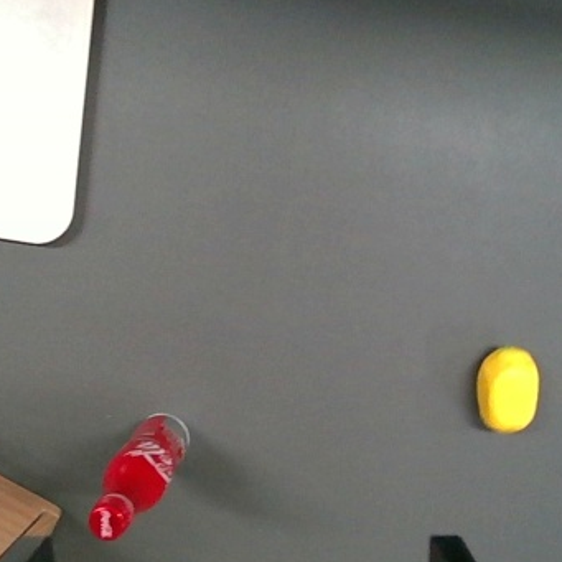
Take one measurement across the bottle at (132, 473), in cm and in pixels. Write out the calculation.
Actual size ~ 5.1 cm
Endpoints: (113, 458), (162, 497)
Size in the image = sqrt((162 - 113)**2 + (497 - 458)**2) = 63 px
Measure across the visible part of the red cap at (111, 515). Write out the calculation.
Actual size ~ 3.3 cm
Endpoints: (97, 537), (124, 496)
Size in the image = sqrt((124 - 97)**2 + (537 - 496)**2) = 49 px
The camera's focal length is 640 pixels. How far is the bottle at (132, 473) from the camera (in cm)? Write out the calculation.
Depth = focal length * actual size / size in the image = 640 * 5.1 / 63 = 51.8 cm
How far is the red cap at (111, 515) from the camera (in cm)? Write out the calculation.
Depth = focal length * actual size / size in the image = 640 * 3.3 / 49 = 43.1 cm
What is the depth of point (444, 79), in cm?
56.8
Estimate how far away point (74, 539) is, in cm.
65.2
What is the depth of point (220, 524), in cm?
64.4
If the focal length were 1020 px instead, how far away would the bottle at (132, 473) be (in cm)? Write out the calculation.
Depth = focal length * actual size / size in the image = 1020 * 5.1 / 63 = 82.6 cm
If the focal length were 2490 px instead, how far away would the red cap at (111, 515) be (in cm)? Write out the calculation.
Depth = focal length * actual size / size in the image = 2490 * 3.3 / 49 = 167.7 cm
